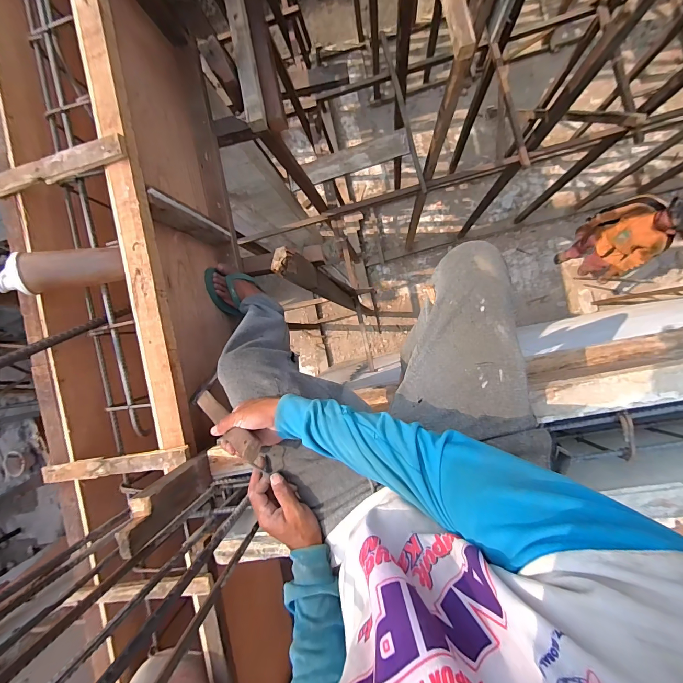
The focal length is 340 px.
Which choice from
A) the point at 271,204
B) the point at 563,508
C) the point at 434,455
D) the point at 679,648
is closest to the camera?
the point at 679,648

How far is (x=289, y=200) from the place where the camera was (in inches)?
103.25

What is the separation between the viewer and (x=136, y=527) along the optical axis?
0.477 m

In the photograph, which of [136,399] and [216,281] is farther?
[216,281]

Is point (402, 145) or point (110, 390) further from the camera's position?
point (402, 145)

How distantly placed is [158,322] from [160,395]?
0.479 ft

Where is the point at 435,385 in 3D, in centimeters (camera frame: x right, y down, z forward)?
(14.6, 6.8, 52.5)

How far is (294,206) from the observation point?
2719 millimetres

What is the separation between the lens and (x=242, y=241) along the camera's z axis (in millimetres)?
2224

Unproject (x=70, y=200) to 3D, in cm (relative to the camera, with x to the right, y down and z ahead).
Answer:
(-61.0, -31.8, 76.3)

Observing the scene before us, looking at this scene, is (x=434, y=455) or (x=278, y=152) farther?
(x=278, y=152)

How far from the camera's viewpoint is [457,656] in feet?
0.749

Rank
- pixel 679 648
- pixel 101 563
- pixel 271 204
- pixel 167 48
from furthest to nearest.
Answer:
pixel 271 204 > pixel 167 48 > pixel 101 563 > pixel 679 648

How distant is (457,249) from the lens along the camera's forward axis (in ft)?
1.846

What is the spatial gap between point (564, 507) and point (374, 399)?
731 millimetres

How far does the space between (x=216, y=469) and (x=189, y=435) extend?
0.292ft

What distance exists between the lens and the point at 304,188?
5.700 feet

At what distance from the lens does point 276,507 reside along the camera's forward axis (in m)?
0.502

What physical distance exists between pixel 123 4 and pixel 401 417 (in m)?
1.154

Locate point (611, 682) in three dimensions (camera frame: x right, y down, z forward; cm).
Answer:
(13.0, 16.5, 16.3)

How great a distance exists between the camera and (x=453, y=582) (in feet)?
0.951

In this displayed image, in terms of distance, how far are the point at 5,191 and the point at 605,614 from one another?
1076 millimetres

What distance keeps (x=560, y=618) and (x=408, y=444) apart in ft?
0.703
